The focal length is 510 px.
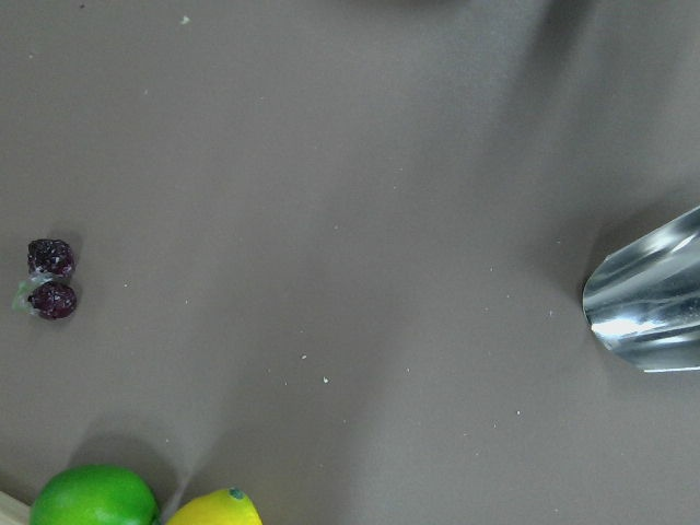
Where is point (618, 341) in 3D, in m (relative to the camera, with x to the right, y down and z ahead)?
(0.157, 0.048, 0.297)

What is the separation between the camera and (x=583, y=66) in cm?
31.0

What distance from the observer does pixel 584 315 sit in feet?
1.00

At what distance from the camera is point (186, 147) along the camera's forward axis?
1.068ft

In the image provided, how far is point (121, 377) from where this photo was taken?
0.32 m

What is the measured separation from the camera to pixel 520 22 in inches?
12.35

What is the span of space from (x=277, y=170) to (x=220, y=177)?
0.122 feet

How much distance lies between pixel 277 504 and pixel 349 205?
0.19m

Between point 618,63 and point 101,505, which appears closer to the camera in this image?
point 101,505

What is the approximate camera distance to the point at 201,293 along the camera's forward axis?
322 millimetres

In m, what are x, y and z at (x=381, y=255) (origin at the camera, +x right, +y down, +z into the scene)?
(0.019, -0.003, 0.315)

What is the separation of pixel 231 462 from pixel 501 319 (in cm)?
19.0

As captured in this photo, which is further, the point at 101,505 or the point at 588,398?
the point at 588,398

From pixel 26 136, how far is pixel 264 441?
9.97 inches

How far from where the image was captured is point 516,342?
0.31 meters

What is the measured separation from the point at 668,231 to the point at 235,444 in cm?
28.9

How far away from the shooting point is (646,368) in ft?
0.97

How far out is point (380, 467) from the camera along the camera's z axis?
311 millimetres

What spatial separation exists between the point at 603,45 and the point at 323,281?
0.23 meters

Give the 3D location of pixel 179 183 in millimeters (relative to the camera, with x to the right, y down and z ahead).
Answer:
(-110, -50, 325)
